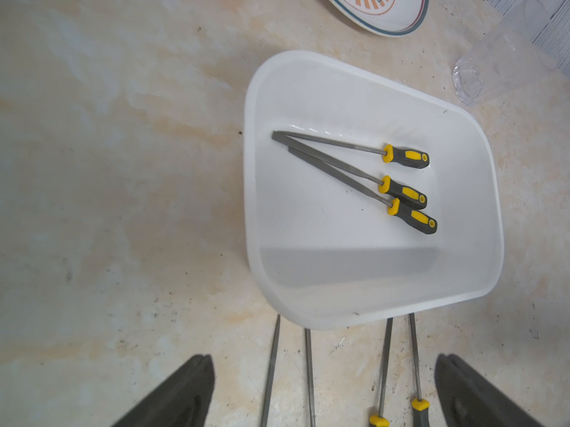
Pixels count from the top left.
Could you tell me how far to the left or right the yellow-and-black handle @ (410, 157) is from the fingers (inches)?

4.0 in to the right

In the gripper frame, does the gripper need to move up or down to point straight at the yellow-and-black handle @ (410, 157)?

up

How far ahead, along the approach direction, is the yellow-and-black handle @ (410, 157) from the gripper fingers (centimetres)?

roughly 19.1 cm

